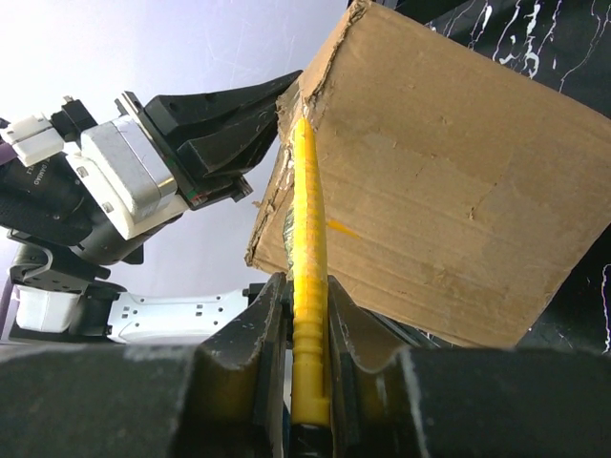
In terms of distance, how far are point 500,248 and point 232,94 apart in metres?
0.19

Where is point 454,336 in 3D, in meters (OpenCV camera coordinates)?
(0.089, 0.063, 0.228)

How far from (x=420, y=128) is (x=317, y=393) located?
14.5cm

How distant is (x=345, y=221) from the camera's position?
0.679ft

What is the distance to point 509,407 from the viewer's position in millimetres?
31

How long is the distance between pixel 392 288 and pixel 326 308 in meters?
0.12

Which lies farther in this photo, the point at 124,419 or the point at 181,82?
the point at 181,82

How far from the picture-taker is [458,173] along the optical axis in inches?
7.75

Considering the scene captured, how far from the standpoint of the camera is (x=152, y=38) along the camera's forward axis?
67.1 centimetres

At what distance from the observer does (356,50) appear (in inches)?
6.71

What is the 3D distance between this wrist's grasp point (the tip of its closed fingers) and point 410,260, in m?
0.09

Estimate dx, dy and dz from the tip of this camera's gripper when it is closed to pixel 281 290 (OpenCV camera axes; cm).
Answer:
(-0.7, -0.1, -2.7)

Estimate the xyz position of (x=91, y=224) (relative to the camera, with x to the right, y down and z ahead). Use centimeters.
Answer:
(-15.3, -0.6, 26.1)

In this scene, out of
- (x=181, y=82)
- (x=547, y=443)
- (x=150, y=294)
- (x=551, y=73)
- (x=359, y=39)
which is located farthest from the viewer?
(x=150, y=294)

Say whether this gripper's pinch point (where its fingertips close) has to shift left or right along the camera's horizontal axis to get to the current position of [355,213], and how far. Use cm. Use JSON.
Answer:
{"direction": "right", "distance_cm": 2.7}

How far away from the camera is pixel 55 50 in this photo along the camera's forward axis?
63.0 centimetres

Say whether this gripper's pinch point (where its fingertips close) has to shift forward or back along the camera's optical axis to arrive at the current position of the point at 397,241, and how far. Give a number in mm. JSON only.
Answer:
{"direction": "forward", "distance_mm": 60}

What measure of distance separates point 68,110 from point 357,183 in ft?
0.47

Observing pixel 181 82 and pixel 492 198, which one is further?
pixel 181 82

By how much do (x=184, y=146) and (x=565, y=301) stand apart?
29.5cm

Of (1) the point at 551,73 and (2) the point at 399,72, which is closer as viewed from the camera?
(2) the point at 399,72

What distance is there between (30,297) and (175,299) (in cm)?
16.1

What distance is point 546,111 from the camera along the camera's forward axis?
186 mm

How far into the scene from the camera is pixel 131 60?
2.191 ft

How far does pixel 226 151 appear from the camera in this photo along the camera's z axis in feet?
0.76

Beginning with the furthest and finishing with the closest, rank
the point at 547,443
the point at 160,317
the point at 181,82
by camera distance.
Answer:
the point at 181,82
the point at 160,317
the point at 547,443

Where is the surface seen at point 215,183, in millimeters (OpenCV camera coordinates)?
(-61, -32, 242)
